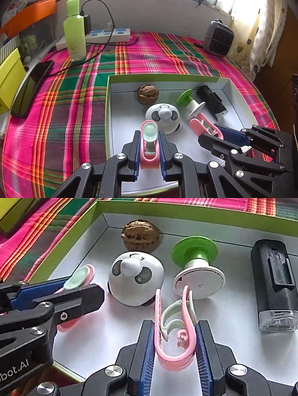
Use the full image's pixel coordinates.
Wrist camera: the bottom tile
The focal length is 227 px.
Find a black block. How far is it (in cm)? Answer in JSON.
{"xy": [275, 289], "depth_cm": 12.8}
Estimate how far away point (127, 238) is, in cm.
18.0
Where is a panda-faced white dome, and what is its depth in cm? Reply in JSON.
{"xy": [136, 277], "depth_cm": 15.6}
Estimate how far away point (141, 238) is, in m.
0.179
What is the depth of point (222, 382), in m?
0.072
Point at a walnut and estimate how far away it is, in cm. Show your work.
Location: (141, 235)
Opposite edges: (121, 233), (160, 237)
Size in the image = sqrt((160 - 121)^2 + (237 - 233)^2) = 39 px
Physical size ≈ 3.2 cm
Depth = focal length * physical size / size in the image = 227 * 3.2 / 39 = 18.6 cm
